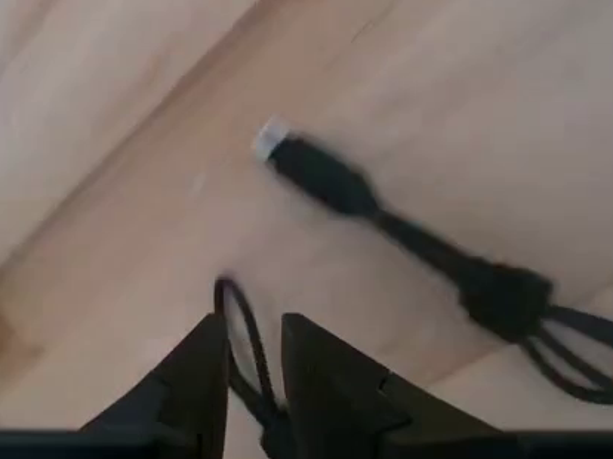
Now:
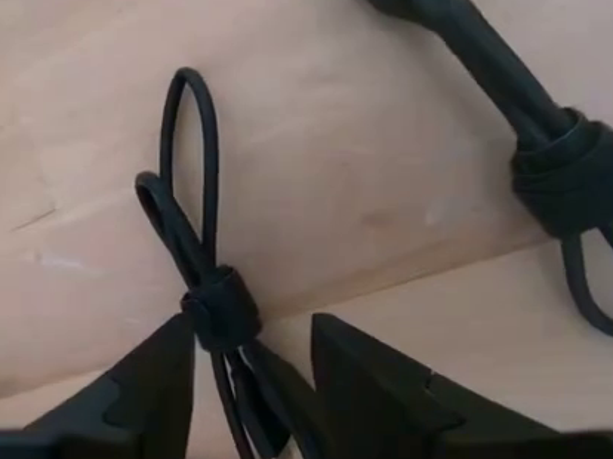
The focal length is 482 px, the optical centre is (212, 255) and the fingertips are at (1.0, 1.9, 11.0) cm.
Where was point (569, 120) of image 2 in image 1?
[475, 266]
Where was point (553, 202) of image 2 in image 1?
[491, 317]
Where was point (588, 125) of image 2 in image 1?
[492, 267]
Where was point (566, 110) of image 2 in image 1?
[473, 260]
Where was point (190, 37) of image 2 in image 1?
[219, 250]
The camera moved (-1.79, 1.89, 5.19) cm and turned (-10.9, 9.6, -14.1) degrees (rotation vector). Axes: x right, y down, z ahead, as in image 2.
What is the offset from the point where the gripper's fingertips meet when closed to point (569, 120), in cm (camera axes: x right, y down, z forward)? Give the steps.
Same point in image 1: (475, 266)
Lens distortion: small
With the camera's turn undone = (475, 266) rotated by (10.9, -9.6, 14.1) degrees = (380, 227)
Shift in x = 380 - 569 = -189 px
Pixels from centre = 380 - 212 = 168 px
Depth = (focal length × move right - pixels from centre × move ahead) / shift = (482 × (-1.79) - 168 × 5.19) / (-189) = (-862.78 - 871.92) / (-189) = -1734.7 / (-189) = 9.2 cm
Right of the camera = (x - centre x) × depth / focal length = (569 - 212) × 9.2 / 482 = 6.8 cm
Down from the camera = (y - centre y) × depth / focal length = (120 - 255) × 9.2 / 482 = -2.6 cm
Offset = (right, down, depth) - fingertips = (6.8, -2.6, 9.2) - (1.0, 1.9, 11.0) = (5.8, -4.5, -1.8) cm
If I closed now, would that point be between the fingertips? no
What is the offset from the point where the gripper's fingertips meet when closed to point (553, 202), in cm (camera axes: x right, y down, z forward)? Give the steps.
Same point in image 1: (491, 317)
Lens distortion: small
With the camera's turn undone = (491, 317) rotated by (10.9, -9.6, 14.1) degrees = (379, 275)
Shift in x = 379 - 553 = -174 px
Pixels from centre = 379 - 212 = 167 px
Depth = (focal length × move right - pixels from centre × move ahead) / shift = (482 × (-1.79) - 167 × 5.19) / (-174) = (-862.78 - 866.73) / (-174) = -1729.51 / (-174) = 9.9 cm
Right of the camera = (x - centre x) × depth / focal length = (553 - 212) × 9.9 / 482 = 7.0 cm
Down from the camera = (y - centre y) × depth / focal length = (202 - 255) × 9.9 / 482 = -1.1 cm
Offset = (right, down, depth) - fingertips = (7.0, -1.1, 9.9) - (1.0, 1.9, 11.0) = (6.0, -3.0, -1.1) cm
If I closed now, would that point be between the fingertips? no
